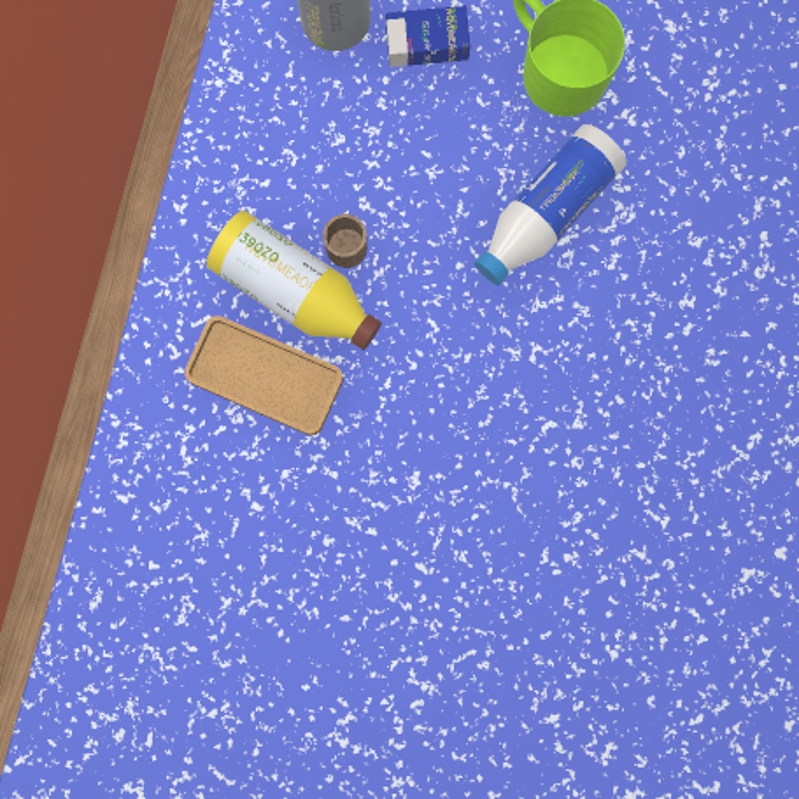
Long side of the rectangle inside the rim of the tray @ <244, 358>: 125 mm
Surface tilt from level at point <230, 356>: 0 degrees
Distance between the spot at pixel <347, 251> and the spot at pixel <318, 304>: 85 mm
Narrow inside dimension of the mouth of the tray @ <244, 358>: 58 mm
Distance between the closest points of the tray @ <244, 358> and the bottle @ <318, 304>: 16 mm
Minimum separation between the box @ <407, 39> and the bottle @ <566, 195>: 124 mm
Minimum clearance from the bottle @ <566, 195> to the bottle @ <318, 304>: 99 mm
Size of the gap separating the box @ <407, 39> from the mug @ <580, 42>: 43 mm
